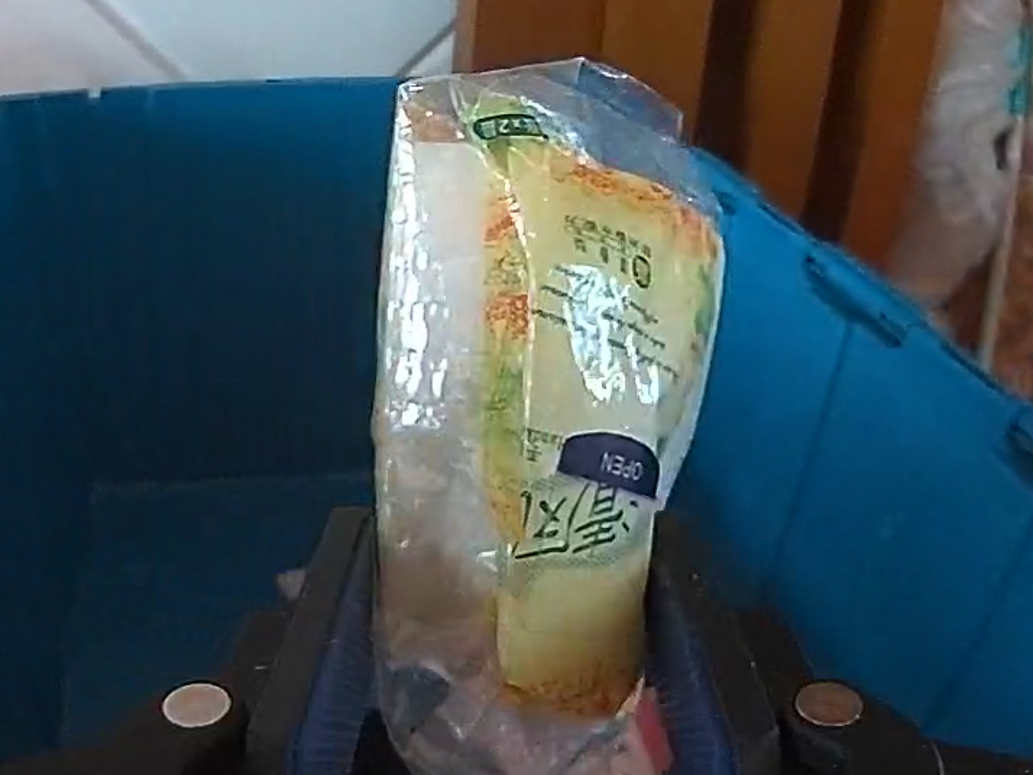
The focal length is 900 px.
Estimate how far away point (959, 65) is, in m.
0.838
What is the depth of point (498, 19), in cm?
70.7
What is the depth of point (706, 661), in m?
0.088
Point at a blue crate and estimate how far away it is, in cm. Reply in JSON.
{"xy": [96, 394], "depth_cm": 56.5}
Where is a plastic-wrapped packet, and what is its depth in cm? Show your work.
Location: (554, 256)
Edges: (374, 422), (687, 447)
Span in the image = √((687 - 374)² + (447 - 422)²) = 314 px
Real span ≈ 4.0 cm
Distance = focal length · real span / span in the image = 900 · 4.0 / 314 = 11.5 cm
